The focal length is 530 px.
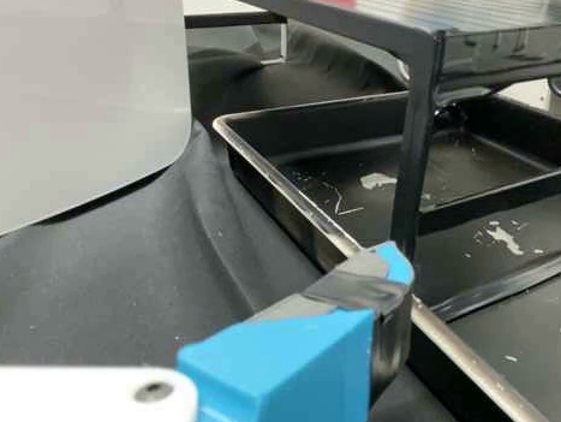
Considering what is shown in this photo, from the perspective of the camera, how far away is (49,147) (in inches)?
14.18

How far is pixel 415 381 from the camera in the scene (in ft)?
0.816

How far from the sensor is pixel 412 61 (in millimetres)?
212

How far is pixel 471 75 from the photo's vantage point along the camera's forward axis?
8.41 inches

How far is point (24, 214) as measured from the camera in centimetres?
36.4

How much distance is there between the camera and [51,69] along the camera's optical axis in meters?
0.343

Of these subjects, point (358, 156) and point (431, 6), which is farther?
point (358, 156)

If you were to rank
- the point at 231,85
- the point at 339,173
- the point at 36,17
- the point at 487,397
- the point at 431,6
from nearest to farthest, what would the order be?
the point at 487,397 < the point at 431,6 < the point at 36,17 < the point at 339,173 < the point at 231,85

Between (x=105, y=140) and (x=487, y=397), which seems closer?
(x=487, y=397)

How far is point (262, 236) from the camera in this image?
37.0 cm

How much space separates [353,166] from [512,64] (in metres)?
0.251

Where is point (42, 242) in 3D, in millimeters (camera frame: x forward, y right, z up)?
(355, -150, -20)

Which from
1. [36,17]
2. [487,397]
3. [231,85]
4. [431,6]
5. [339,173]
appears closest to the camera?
[487,397]

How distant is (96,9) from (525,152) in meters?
0.374

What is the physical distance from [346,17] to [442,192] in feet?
0.722

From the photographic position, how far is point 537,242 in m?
0.363

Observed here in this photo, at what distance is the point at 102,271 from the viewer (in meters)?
0.329

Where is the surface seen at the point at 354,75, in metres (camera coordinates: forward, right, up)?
(0.712, 0.100, 0.182)

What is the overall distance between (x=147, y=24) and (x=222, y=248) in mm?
177

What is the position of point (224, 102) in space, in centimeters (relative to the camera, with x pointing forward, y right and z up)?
(62.9, -6.5, 12.6)

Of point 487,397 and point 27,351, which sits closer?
point 487,397

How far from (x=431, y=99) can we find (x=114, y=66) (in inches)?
9.60

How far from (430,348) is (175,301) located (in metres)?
0.144
